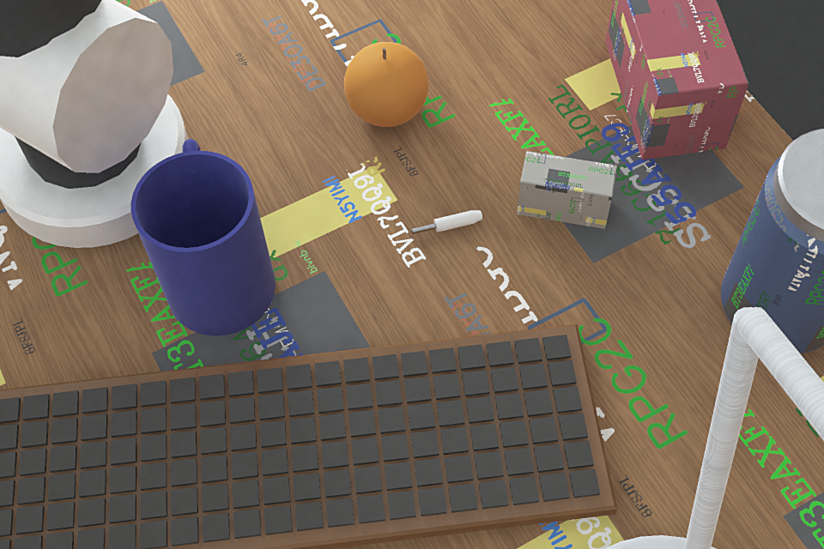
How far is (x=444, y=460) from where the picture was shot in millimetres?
713

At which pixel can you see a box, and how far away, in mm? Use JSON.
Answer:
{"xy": [675, 74], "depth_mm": 789}

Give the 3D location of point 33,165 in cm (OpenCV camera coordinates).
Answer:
(-26.7, -7.7, 80.1)

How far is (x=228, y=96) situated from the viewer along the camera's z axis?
885 millimetres

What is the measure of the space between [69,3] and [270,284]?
225mm

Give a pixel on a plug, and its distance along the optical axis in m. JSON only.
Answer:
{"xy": [451, 221], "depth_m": 0.811}

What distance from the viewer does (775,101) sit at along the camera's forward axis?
1.85m

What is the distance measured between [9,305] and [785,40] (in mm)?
1506

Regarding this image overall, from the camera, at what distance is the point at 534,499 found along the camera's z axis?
69.6 centimetres

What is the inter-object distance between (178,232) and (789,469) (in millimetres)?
432

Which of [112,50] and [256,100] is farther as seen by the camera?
[256,100]

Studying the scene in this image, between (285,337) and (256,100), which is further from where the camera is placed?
(256,100)

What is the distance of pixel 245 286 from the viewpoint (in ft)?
2.43

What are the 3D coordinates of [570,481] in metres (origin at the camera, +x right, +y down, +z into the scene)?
(0.098, 0.129, 0.704)

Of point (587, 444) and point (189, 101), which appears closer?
point (587, 444)

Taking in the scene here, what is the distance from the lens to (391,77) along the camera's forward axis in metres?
0.82

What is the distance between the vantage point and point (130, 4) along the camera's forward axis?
93.7 centimetres

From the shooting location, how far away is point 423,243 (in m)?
0.81

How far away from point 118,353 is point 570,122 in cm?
37.5
